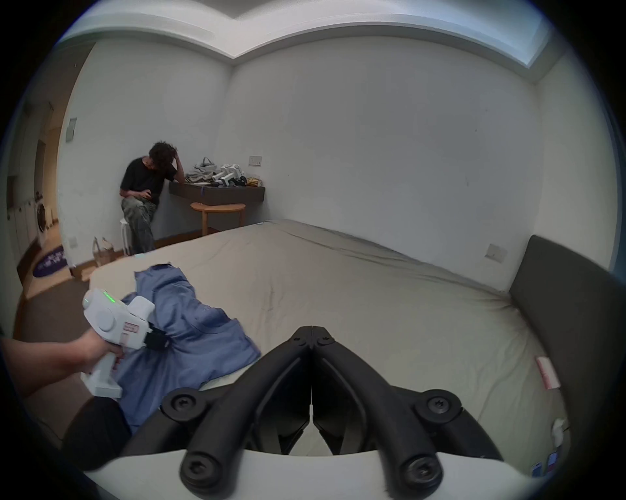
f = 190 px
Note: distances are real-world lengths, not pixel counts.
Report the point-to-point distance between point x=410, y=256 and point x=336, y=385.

approximately 53.2 inches

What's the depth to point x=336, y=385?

approximately 2.5 inches

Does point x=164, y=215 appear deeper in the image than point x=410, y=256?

yes

